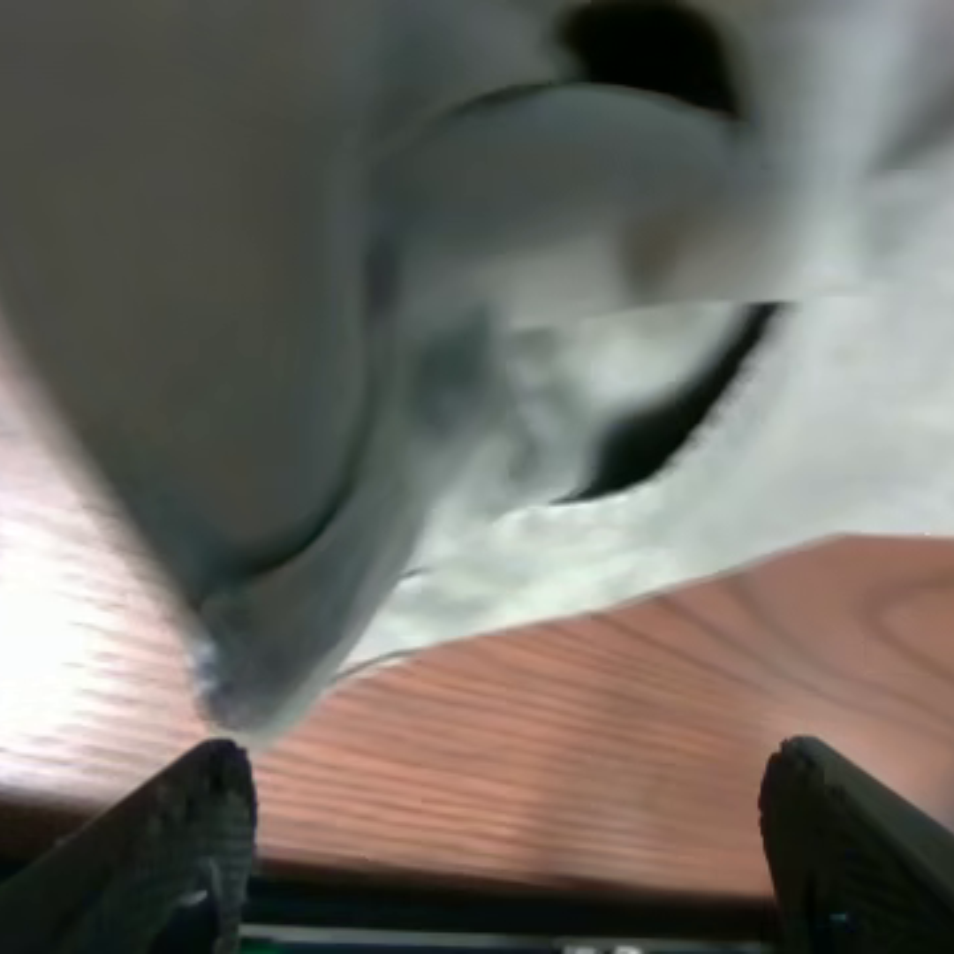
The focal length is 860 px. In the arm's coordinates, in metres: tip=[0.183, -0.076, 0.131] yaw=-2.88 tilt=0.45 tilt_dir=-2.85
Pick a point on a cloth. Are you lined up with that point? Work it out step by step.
Cloth: pixel (343, 237)
Spot straight below the gripper: (272, 418)
Gap right in the image ≈ 0.022 m
Gap up in the image ≈ 0.037 m
Image right, in the arm's axes = (cos(yaw), sin(yaw)) = (cos(-2.88), sin(-2.88)) = (-0.966, -0.259)
Image up, in the arm's axes = (-sin(yaw), cos(yaw)) = (0.259, -0.966)
Move = gap right × image right + gap up × image up = 0.022 × (-0.966, -0.259) + 0.037 × (0.259, -0.966) = (-0.012, -0.041) m
New position = tip + move = (0.183, -0.076) + (-0.012, -0.041) = (0.171, -0.117) m
Length of the move = √((-0.012)² + (-0.041)²) = 0.043 m
Lined up (within 0.02 m)? 0.043 ≥ 0.02, so no
